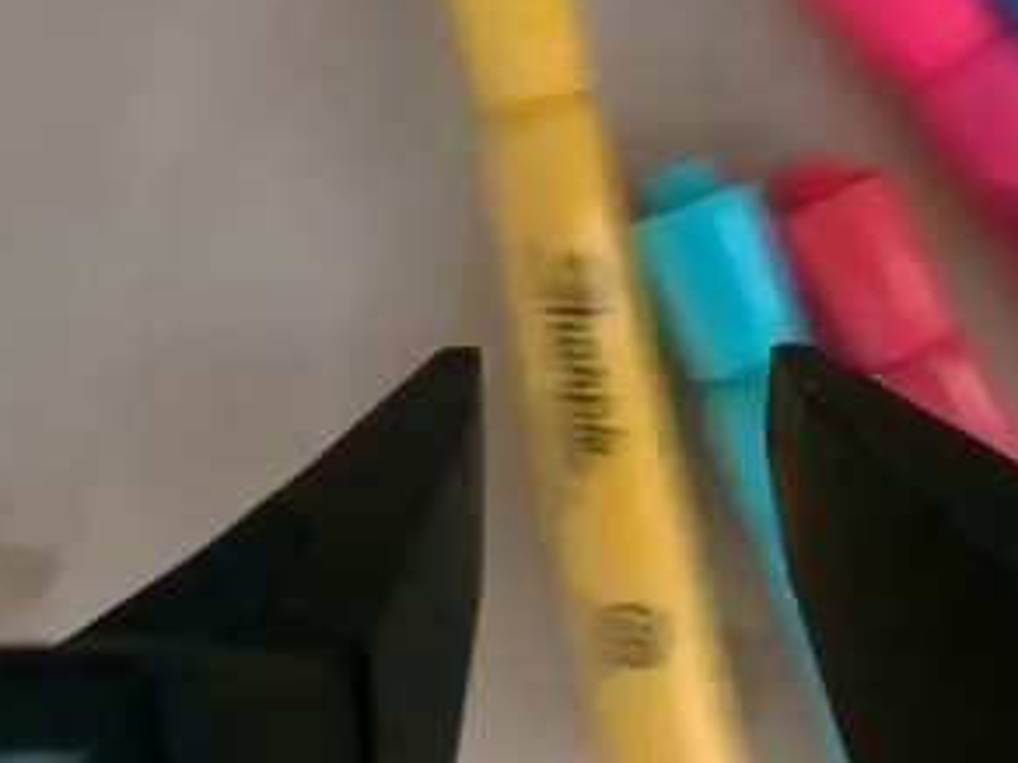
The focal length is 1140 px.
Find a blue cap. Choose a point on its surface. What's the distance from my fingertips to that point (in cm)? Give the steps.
Where the fingertips would meet: at (649, 411), depth ≈ 10.9 cm
Blue cap: at (711, 257), depth ≈ 15.0 cm
Ahead = object depth - fingertip depth = 15.0 - 10.9 = 4.1 cm
Right of the fingertips ≈ 1.2 cm
Down from the fingertips ≈ -1.3 cm
Straight-line distance = √(ahead² + right² + down²) = √(4.1² + 1.2² + (-1.3)²) = 4.5 cm
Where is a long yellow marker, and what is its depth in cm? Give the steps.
Position in the image: (596, 400)
Edge pixels: (523, 373), (653, 345)
Size in pixels = √((653 - 523)² + (373 - 345)²) = 133 px
Physical size ≈ 1.8 cm
Distance from the camera = focal length · physical size / size in pixels = 1140 · 1.8 / 133 = 15.4 cm
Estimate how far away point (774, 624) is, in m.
0.163
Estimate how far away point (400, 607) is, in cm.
6.4
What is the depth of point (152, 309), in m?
0.159
